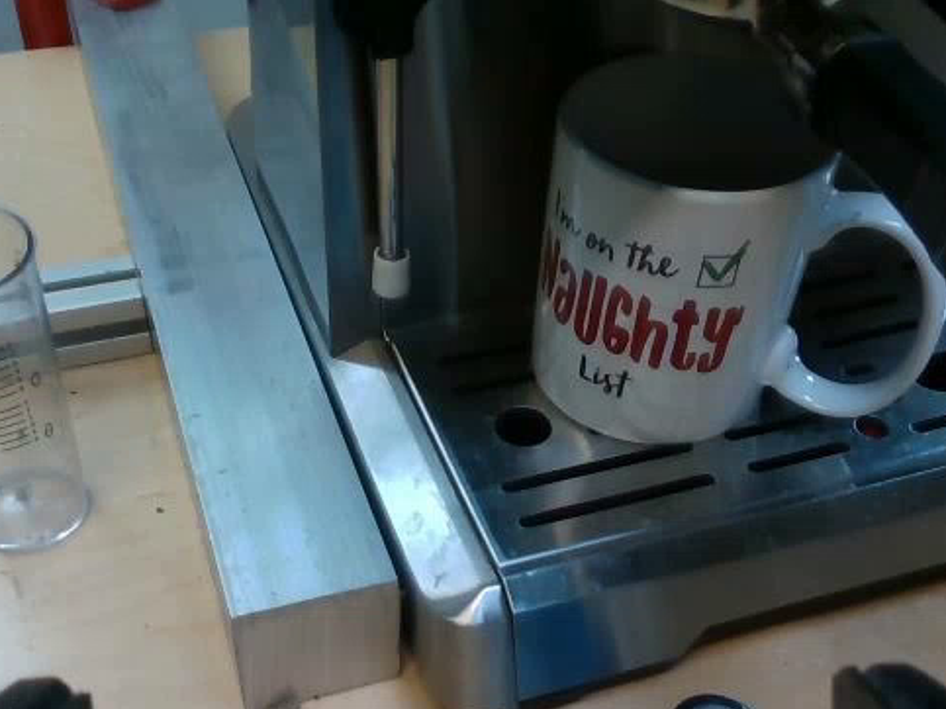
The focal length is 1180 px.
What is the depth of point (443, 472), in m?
0.377
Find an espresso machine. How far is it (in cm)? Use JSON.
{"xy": [565, 555], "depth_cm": 35.3}
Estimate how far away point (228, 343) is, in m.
0.427
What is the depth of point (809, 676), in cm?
39.5
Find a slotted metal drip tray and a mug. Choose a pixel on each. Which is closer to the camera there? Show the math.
Slotted metal drip tray: at (604, 529), depth ≈ 36.1 cm
Mug: at (690, 206), depth ≈ 31.9 cm
Depths: 31.9 < 36.1
Answer: mug
